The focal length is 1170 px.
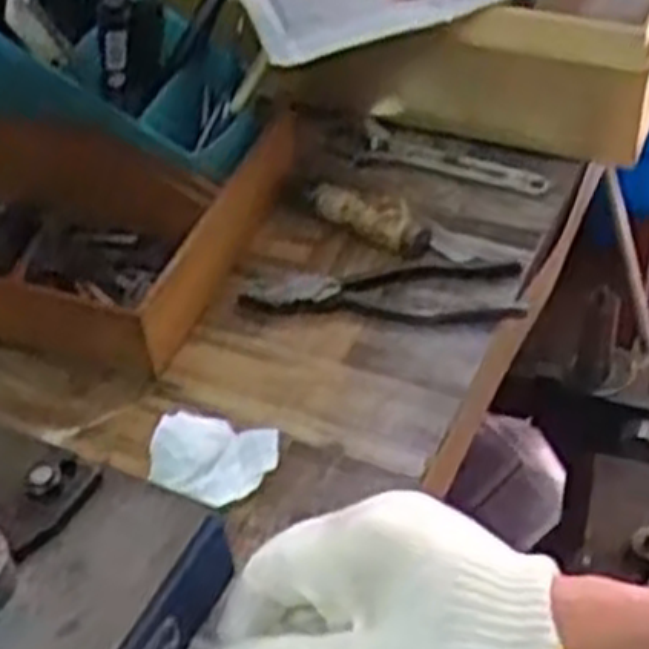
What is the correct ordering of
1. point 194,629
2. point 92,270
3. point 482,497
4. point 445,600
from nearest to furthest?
point 445,600
point 194,629
point 92,270
point 482,497

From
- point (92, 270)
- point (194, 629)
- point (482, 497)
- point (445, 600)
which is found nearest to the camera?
point (445, 600)

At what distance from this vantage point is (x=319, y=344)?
0.636 metres

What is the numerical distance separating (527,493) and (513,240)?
2.218ft

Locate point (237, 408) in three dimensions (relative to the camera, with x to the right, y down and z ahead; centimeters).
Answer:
(-4.6, 4.4, 61.4)

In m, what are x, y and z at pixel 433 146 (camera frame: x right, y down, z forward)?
(0.068, -0.110, 0.741)

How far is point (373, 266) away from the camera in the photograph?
2.193 feet

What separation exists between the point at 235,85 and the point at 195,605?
318mm

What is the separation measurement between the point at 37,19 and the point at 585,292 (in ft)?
1.846

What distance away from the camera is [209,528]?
1.670ft

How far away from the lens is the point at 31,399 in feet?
2.076

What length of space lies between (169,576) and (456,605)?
0.123 meters

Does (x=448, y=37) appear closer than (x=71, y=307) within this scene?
No

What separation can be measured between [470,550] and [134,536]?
143 mm

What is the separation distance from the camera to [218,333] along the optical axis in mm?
651

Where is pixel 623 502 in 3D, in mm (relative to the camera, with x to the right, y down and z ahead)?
(339, 201, 1302)

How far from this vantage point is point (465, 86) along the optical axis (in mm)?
719

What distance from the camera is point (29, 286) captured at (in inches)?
24.64

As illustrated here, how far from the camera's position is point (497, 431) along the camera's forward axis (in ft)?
4.244

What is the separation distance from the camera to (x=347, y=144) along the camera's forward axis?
2.453 feet

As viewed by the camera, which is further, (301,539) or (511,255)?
(511,255)

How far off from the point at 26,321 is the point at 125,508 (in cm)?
16.3

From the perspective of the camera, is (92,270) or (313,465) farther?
(92,270)
